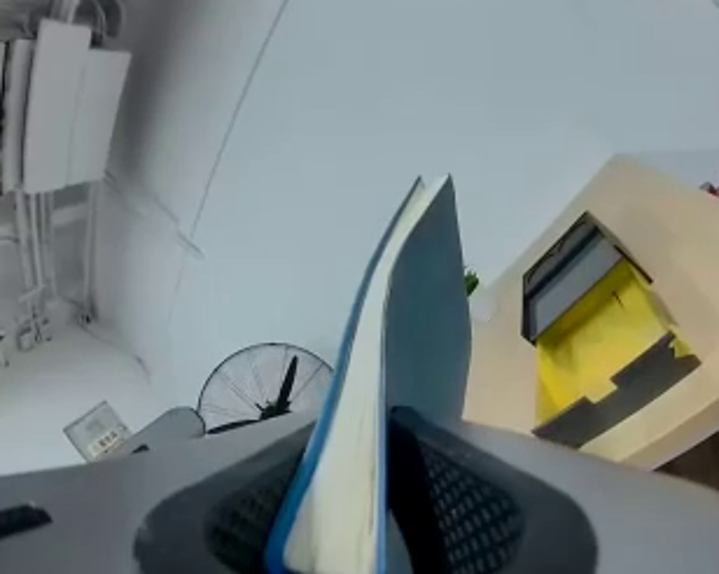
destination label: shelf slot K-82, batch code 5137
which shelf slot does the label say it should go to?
it should go to shelf slot K-82.
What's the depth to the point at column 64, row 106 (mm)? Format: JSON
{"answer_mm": 1330}
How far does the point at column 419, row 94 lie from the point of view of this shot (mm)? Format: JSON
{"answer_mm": 1106}
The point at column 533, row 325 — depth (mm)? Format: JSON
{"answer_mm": 552}
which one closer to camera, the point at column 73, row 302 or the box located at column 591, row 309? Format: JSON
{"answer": "box located at column 591, row 309"}
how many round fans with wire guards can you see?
there's one round fan in view.
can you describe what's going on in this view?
a gripper with dark, textured fingers is holding a blue-covered book upright in front of a pale wall. off to the right there's a beige piece with an opening showing bright yellow inside, and a round fan with a wire guard sits in the background. on the left there are white panels with pipes or cables running below them.
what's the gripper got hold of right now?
a blue-covered book
